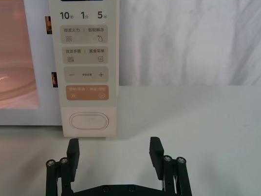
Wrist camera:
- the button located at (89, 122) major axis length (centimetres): 5.7
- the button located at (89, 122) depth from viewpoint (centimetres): 28.3
